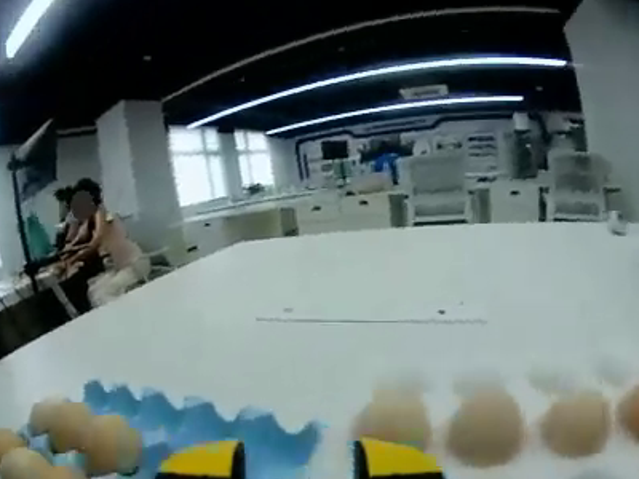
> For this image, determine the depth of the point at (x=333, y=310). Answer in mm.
529 mm
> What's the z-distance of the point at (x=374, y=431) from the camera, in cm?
23 cm
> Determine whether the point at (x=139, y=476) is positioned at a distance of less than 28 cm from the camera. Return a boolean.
true
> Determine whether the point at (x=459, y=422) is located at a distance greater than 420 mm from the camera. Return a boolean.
false
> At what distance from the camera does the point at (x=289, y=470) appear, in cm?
18 cm
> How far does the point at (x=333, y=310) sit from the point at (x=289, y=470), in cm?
36 cm
